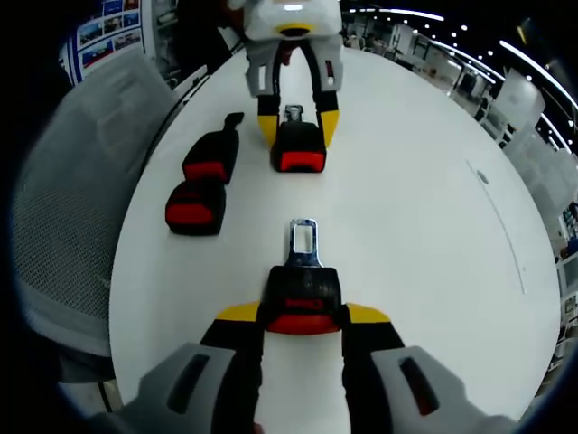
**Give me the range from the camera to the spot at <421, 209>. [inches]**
approx. 7.4 in

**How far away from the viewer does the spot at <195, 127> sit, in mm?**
approx. 247 mm

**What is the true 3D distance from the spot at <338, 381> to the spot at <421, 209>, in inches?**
approx. 7.6 in

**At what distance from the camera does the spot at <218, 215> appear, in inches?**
approx. 5.7 in

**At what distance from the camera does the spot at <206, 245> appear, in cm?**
approx. 15.2 cm

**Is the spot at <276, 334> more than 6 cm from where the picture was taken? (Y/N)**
Y

